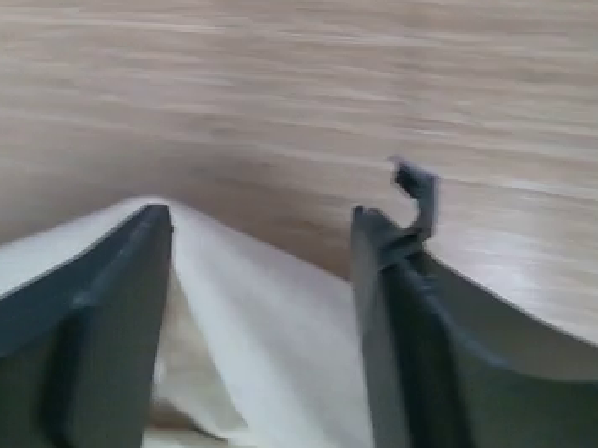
<question>Fingertips to the cloth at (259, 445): how far?</question>
<answer>~27.3 cm</answer>
